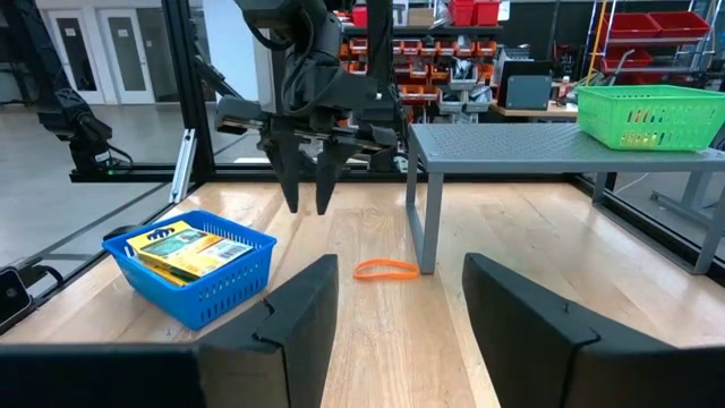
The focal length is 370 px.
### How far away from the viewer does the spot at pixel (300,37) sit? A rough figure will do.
0.35m.

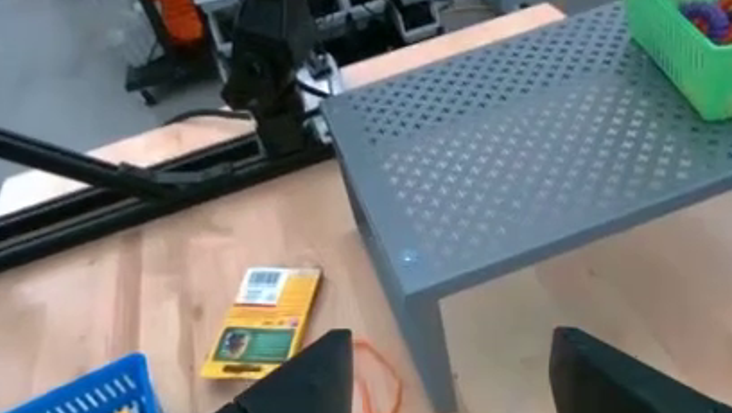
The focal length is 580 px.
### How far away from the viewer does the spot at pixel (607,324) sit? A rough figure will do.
0.40m.

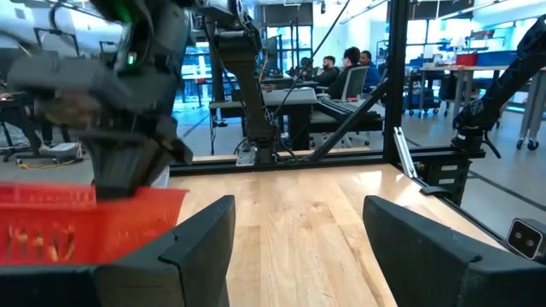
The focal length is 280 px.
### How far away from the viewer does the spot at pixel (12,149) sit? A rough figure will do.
4.14m.

